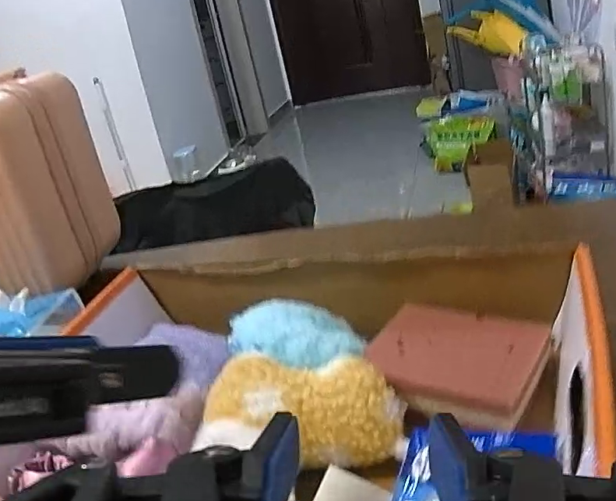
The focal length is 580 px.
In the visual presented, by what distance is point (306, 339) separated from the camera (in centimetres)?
34.1

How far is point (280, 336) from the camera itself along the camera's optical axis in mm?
340

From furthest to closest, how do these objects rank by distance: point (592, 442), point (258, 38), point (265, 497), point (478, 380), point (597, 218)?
point (258, 38) > point (597, 218) > point (478, 380) > point (592, 442) > point (265, 497)

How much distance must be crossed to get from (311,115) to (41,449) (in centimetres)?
431.4

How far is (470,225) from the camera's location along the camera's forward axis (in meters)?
0.534

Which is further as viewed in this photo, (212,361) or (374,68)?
(374,68)

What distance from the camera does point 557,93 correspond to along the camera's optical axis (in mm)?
1704

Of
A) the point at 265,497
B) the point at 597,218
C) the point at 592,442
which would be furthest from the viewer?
the point at 597,218

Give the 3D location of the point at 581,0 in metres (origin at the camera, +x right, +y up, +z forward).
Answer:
(0.989, 0.955, 1.847)

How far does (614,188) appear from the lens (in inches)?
63.49

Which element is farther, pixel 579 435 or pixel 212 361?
pixel 212 361

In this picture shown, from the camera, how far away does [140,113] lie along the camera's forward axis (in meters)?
2.765

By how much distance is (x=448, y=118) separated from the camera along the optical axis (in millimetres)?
2699

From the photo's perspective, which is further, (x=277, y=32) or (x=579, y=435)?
(x=277, y=32)

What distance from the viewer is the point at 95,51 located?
2.649m

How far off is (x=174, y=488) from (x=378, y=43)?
4.761m

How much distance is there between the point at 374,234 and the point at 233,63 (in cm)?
368.8

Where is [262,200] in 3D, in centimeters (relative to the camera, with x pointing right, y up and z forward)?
(-9.7, 10.5, 122.0)

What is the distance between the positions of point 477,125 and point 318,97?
242.4cm

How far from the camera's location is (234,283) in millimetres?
426

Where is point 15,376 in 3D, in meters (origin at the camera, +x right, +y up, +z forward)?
(-0.072, -0.029, 0.126)

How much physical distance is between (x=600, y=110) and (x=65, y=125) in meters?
1.747

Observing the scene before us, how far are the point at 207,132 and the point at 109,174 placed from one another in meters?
0.698
